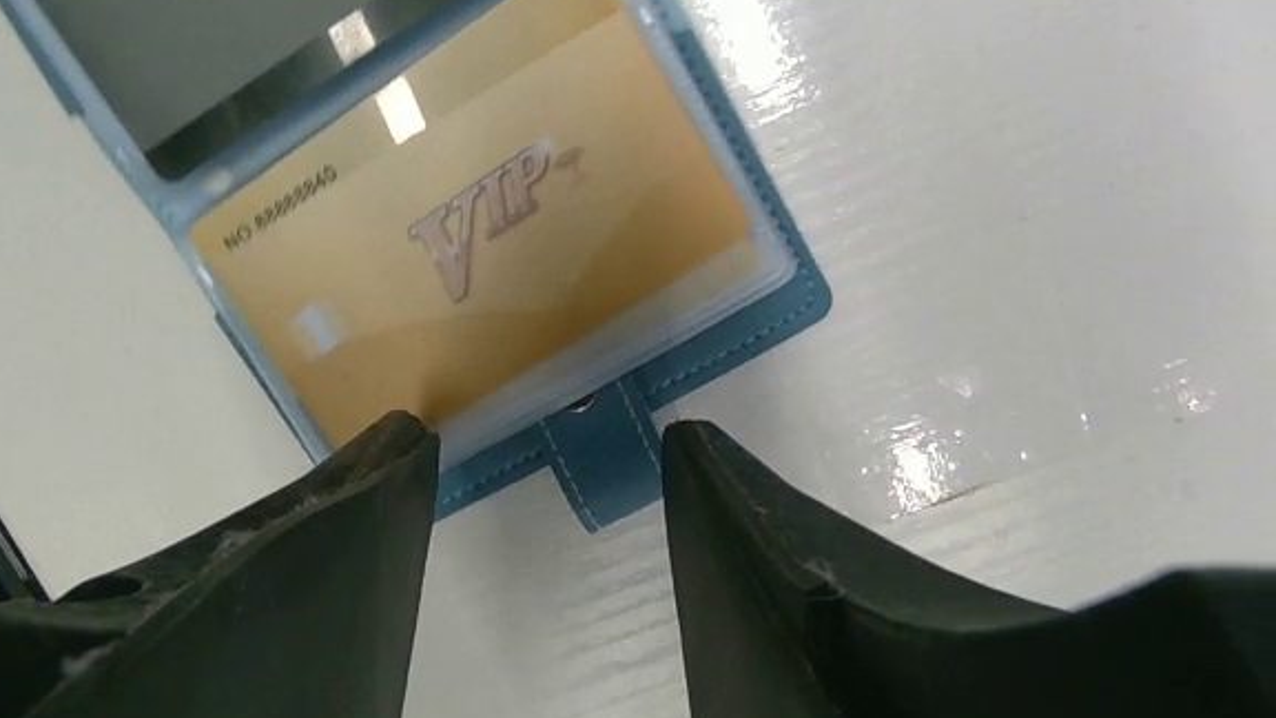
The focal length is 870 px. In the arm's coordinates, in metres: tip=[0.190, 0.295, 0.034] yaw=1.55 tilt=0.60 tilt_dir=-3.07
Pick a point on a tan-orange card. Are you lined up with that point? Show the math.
Tan-orange card: pixel (530, 191)
Spot straight below the gripper: (554, 418)
Error right in the picture ≈ -0.004 m
Error up in the picture ≈ 0.041 m
Picture right, in the arm's axes = (cos(yaw), sin(yaw)) = (cos(1.55), sin(1.55)) = (0.021, 1.000)
Picture up, in the arm's axes = (-sin(yaw), cos(yaw)) = (-1.000, 0.021)
Move = error right * picture right + error up * picture up = -0.004 * (0.021, 1.000) + 0.041 * (-1.000, 0.021) = (-0.041, -0.003) m
Goal = tip + move = (0.190, 0.295) + (-0.041, -0.003) = (0.149, 0.292) m
Distance to move = sqrt((-0.041)^2 + (-0.003)^2) = 0.041 m
Lined up (within 0.02 m)? 0.041 >= 0.02, so no
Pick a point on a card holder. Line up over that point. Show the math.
Card holder: pixel (377, 45)
Spot straight below the gripper: (554, 418)
Error right in the picture ≈ -0.031 m
Error up in the picture ≈ 0.064 m
Picture right, in the arm's axes = (cos(yaw), sin(yaw)) = (cos(1.55), sin(1.55)) = (0.021, 1.000)
Picture up, in the arm's axes = (-sin(yaw), cos(yaw)) = (-1.000, 0.021)
Move = error right * picture right + error up * picture up = -0.031 * (0.021, 1.000) + 0.064 * (-1.000, 0.021) = (-0.065, -0.030) m
Goal = tip + move = (0.190, 0.295) + (-0.065, -0.030) = (0.125, 0.265) m
Distance to move = sqrt((-0.065)^2 + (-0.030)^2) = 0.072 m
Lined up before the move (within 0.02 m)? 0.072 >= 0.02, so no
